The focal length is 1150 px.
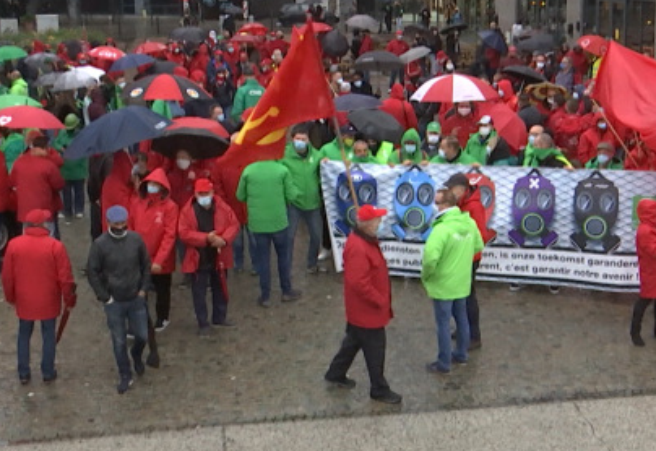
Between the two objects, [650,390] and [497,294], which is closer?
[650,390]

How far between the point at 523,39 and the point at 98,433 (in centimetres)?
1790

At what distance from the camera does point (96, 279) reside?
9.46 meters

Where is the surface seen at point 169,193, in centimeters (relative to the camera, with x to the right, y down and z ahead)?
(-154, -31, 1126)

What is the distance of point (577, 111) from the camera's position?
15.0m

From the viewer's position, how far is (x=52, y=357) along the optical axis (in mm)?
9839

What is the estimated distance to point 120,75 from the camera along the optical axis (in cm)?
2208

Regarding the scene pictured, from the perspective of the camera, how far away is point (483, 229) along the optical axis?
35.7 ft

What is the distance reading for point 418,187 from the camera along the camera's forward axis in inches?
486

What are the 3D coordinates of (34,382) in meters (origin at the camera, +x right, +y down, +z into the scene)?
(-2.48, 1.33, 9.92)

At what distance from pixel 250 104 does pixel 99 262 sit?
8.19 meters

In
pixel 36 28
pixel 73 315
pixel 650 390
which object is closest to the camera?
pixel 650 390

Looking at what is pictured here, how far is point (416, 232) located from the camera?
489 inches

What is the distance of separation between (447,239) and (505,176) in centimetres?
294

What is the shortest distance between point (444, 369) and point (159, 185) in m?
3.09

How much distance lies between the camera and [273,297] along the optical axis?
40.1 ft

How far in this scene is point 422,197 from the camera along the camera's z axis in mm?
12353

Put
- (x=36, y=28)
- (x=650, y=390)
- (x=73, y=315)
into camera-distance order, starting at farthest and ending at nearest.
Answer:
1. (x=36, y=28)
2. (x=73, y=315)
3. (x=650, y=390)

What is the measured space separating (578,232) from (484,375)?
2.74 m

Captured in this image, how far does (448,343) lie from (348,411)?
1204 mm

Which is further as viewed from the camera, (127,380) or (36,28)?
(36,28)

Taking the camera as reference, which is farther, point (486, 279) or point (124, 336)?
point (486, 279)

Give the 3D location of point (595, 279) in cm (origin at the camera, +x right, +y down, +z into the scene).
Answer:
(277, 56, 1191)
